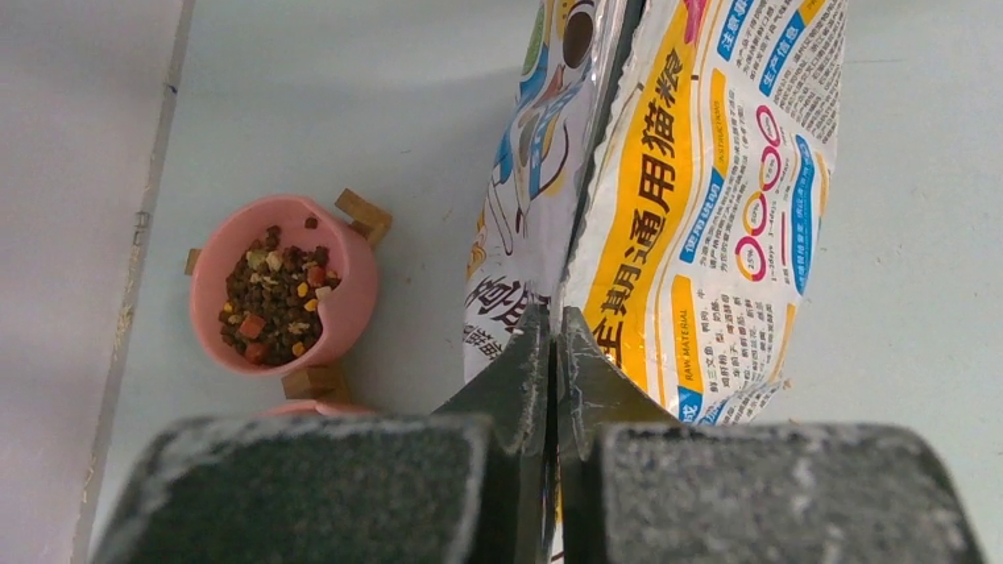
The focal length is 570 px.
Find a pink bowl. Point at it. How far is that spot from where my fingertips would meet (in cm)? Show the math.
Where the fingertips would meet: pixel (556, 321), depth ≈ 14.9 cm
Pink bowl: pixel (281, 211), depth ≈ 41.8 cm
Forward = object depth - fingertip depth = 41.8 - 14.9 = 26.9 cm
Right of the fingertips ≈ -20.7 cm
Down from the fingertips ≈ -4.6 cm
Straight-line distance = √(forward² + right² + down²) = √(26.9² + (-20.7)² + (-4.6)²) = 34.3 cm
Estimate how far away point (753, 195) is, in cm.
21.7
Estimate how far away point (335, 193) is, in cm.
46.3
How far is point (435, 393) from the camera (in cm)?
40.5
